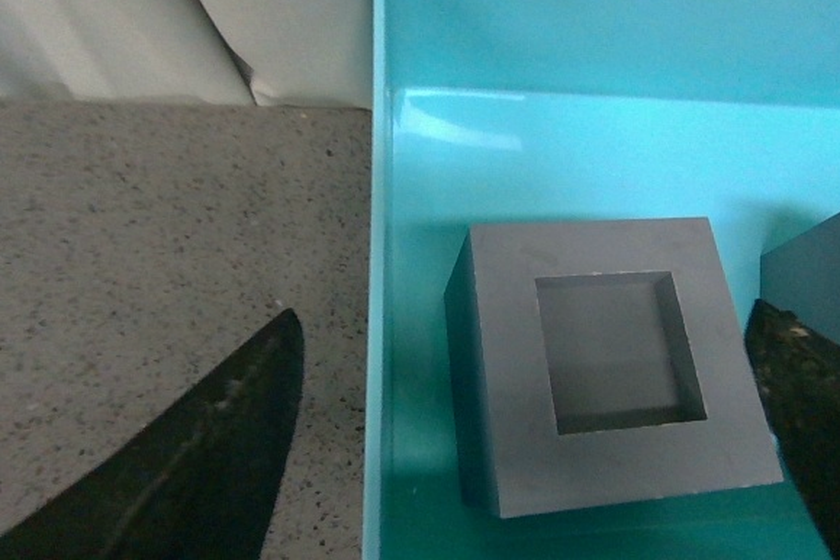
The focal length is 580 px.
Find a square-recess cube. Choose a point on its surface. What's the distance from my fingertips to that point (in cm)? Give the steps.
Where the fingertips would meet: pixel (522, 325), depth ≈ 10.2 cm
Square-recess cube: pixel (608, 364), depth ≈ 18.9 cm
Forward = object depth - fingertip depth = 18.9 - 10.2 = 8.7 cm
Right of the fingertips ≈ 3.7 cm
Down from the fingertips ≈ 2.9 cm
Total distance = √(forward² + right² + down²) = √(8.7² + 3.7² + 2.9²) = 9.9 cm
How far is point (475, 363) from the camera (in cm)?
18.5
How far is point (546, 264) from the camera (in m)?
0.191
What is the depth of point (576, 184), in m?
0.302
